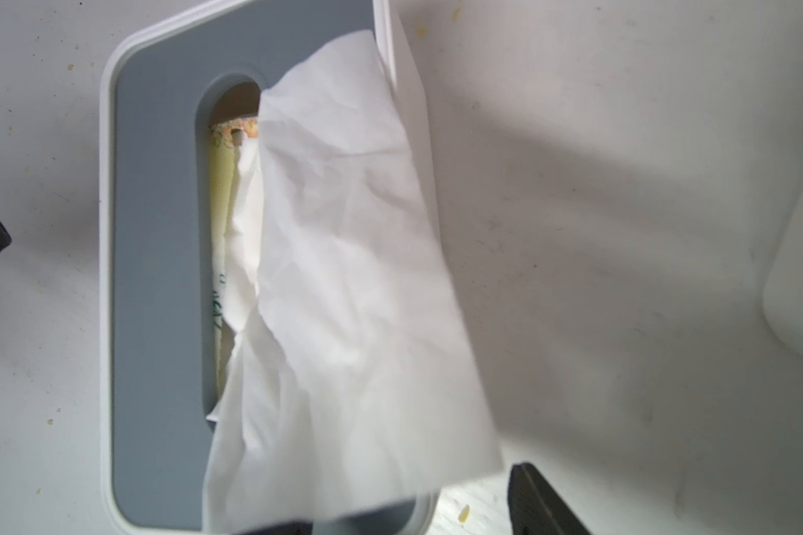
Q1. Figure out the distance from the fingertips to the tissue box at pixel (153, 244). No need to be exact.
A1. Roughly 12 cm.

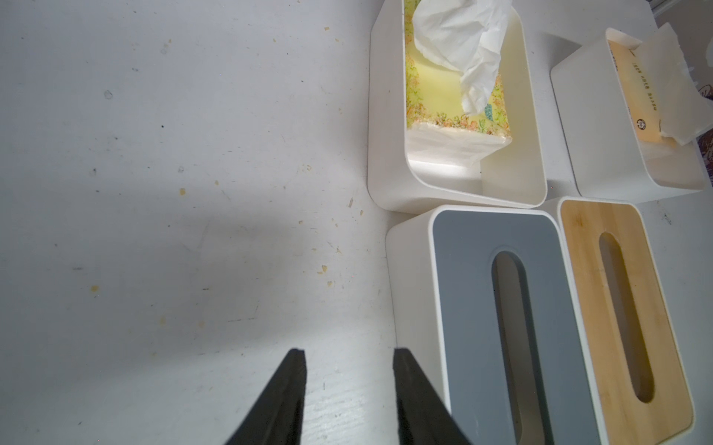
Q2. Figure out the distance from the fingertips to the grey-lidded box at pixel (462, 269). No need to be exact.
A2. Roughly 9 cm.

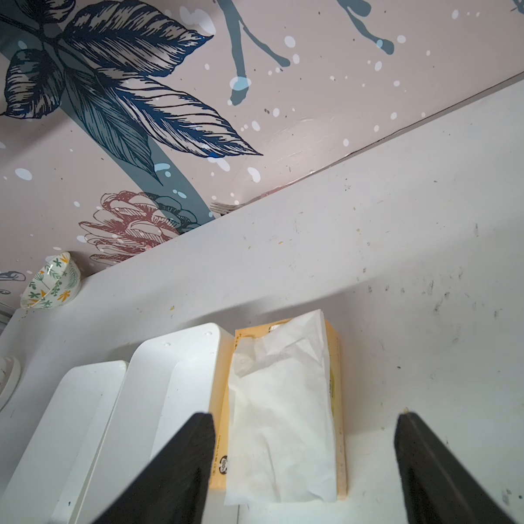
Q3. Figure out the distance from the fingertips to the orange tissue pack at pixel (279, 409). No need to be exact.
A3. Roughly 14 cm.

